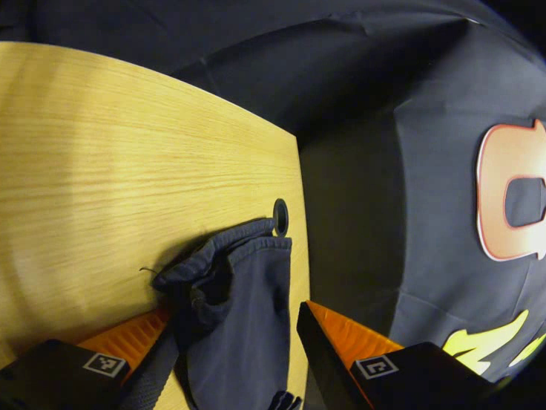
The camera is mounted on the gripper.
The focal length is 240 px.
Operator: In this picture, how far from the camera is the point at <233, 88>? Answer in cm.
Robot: Approx. 42.6 cm
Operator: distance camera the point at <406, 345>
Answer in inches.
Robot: Approx. 13.8 in
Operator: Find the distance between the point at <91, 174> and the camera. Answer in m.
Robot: Approx. 0.086 m
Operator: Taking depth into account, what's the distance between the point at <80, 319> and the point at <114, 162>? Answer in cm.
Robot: Approx. 9.0 cm
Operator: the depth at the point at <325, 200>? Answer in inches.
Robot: Approx. 16.4 in
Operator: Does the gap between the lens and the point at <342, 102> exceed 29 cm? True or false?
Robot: True
